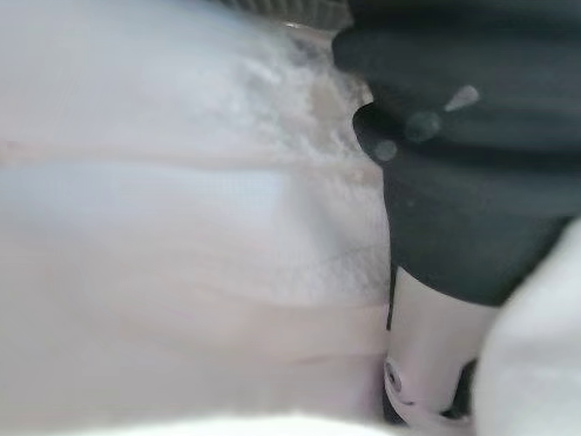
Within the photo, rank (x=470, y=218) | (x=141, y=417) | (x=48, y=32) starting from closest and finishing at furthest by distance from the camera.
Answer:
(x=470, y=218)
(x=141, y=417)
(x=48, y=32)

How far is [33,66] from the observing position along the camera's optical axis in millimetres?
139

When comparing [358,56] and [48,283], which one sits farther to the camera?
[48,283]

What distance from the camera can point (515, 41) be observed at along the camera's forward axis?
0.208 feet

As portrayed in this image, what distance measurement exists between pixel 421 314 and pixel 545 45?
53mm

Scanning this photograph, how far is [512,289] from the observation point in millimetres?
64

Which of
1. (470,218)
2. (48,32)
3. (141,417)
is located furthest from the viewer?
(48,32)

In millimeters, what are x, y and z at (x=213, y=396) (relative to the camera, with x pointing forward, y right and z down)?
(107, -22, 52)

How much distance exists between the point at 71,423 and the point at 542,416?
0.416 feet

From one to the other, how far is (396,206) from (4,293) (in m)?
0.107

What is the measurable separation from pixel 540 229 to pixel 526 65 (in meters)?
0.038

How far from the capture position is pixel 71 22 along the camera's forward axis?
14.1 centimetres

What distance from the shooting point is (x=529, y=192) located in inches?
2.97

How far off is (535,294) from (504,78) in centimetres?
3.8

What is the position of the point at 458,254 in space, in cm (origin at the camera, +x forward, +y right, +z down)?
(6.0, 2.7, 0.6)

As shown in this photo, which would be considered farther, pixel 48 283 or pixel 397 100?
pixel 48 283

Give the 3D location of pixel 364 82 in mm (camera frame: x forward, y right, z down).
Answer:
(86, 17, -31)

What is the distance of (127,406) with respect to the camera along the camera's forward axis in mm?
95

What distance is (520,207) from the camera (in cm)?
7.9

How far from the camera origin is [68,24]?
141 mm

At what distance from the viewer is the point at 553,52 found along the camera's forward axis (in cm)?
6.2

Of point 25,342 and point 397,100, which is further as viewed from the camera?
point 25,342

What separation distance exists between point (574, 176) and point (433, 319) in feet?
0.124
